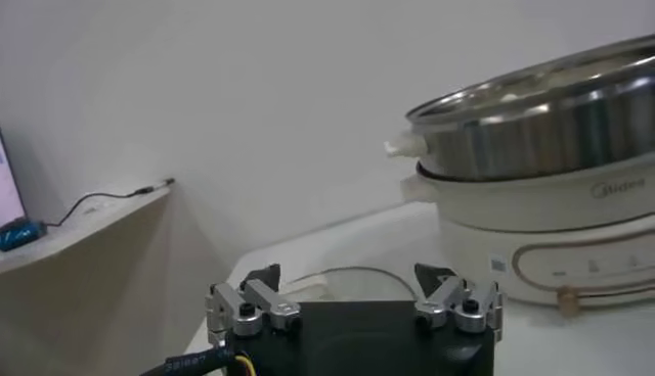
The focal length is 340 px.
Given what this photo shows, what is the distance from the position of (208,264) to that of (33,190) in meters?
0.449

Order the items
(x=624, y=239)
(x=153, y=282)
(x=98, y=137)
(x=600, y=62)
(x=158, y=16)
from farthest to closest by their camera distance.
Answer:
(x=153, y=282) > (x=98, y=137) > (x=158, y=16) > (x=600, y=62) > (x=624, y=239)

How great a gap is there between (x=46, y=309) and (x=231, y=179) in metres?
0.641

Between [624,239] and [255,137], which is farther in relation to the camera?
[255,137]

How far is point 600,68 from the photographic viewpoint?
17.15 inches

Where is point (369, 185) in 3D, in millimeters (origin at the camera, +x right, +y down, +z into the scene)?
(88, -13, 757)

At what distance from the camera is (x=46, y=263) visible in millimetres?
847

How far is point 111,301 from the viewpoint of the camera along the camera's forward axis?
2.857 ft

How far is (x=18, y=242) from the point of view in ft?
1.686

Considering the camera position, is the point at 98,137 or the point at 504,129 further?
the point at 98,137

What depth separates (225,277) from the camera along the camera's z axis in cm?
83.7

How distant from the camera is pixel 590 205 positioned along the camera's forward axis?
10.90 inches

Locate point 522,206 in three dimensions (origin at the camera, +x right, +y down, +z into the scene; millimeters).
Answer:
(173, 14, 302)

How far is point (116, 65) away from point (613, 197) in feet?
2.822

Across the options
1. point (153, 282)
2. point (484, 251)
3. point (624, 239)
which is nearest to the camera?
point (624, 239)

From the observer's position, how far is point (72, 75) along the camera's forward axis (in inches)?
28.31

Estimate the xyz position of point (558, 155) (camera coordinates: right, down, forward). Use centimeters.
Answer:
(18.6, -2.9, 27.3)

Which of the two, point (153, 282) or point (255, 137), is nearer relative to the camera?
point (255, 137)

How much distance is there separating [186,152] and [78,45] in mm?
309

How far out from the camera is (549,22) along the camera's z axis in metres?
0.654

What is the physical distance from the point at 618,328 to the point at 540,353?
7.0 cm

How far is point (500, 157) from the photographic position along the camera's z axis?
298 millimetres

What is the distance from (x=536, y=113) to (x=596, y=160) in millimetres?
59
